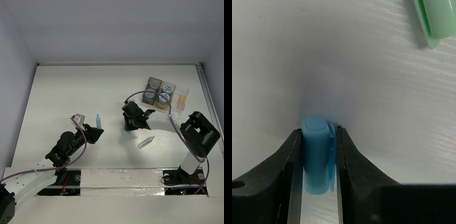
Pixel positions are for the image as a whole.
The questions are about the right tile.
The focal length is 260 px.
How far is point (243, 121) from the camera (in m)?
0.16
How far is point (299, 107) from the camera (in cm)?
14.9
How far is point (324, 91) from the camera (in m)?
0.14
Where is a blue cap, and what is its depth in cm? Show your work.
Location: (315, 162)
Endpoints: (318, 116), (322, 194)
Span in the image = √((322 - 318)² + (194 - 116)²) = 78 px
Physical span ≈ 4.5 cm
Depth = focal length × physical span / span in the image = 260 × 4.5 / 78 = 15.0 cm
